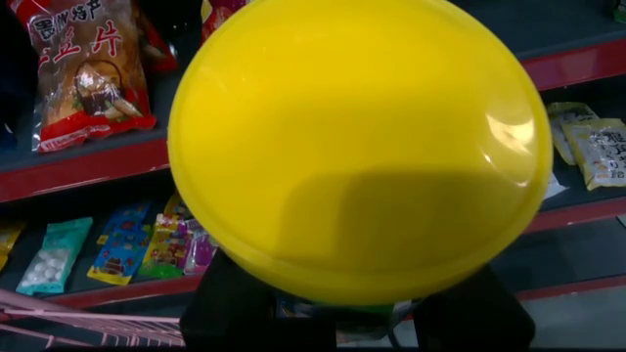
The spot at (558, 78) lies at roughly 0.379 m from the camera.
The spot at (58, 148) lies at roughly 0.444 m from the camera.
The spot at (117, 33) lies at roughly 0.432 m from the camera.
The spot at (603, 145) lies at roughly 0.727 m from the camera.
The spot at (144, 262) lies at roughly 0.752 m from the camera.
